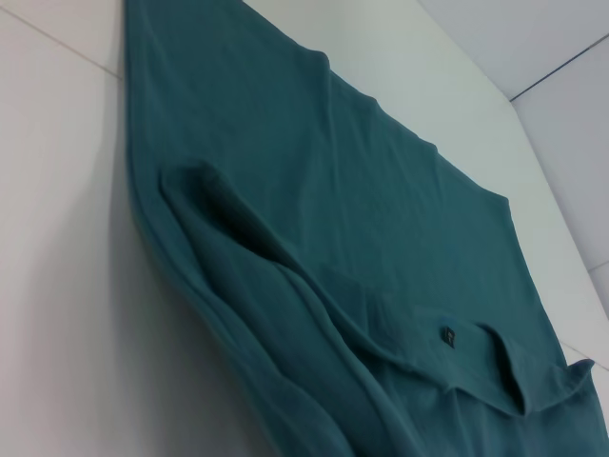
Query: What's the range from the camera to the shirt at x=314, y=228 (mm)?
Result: Approx. 378 millimeters.
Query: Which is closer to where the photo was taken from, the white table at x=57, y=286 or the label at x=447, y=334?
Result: The white table.
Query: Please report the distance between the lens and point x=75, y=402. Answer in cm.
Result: Approx. 20.8 centimeters.
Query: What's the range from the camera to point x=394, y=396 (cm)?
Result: Approx. 35.1 centimeters.
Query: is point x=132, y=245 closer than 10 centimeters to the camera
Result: No.
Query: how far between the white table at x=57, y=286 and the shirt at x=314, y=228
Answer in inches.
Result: Approx. 7.3 inches.
